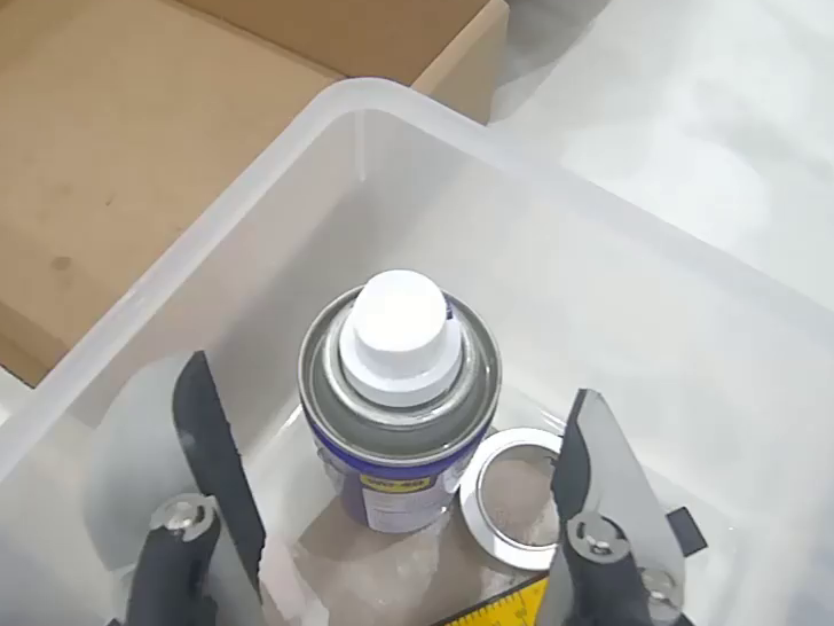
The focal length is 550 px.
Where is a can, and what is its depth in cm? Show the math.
Location: (395, 463)
Edge pixels: (300, 352), (476, 444)
Apparent span = √((476 - 300)² + (444 - 352)²) = 199 px
Real span ≈ 4.2 cm
Distance = focal length × real span / apparent span = 550 × 4.2 / 199 = 11.6 cm
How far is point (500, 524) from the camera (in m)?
0.194
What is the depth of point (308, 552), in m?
0.193
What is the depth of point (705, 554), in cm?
19.7
